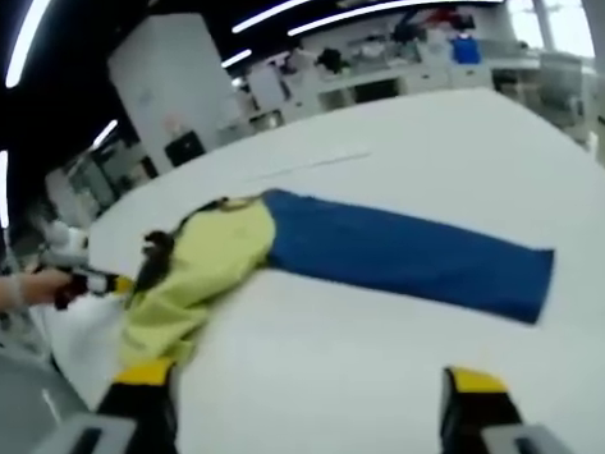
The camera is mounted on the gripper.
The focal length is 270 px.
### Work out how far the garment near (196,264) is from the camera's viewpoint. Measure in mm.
373 mm.

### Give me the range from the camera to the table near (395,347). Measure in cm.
17.7 cm.

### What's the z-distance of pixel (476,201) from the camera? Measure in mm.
277 mm.

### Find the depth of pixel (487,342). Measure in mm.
146 mm.

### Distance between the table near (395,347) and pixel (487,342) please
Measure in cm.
7.1 cm.

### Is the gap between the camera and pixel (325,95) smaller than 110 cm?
Nope.

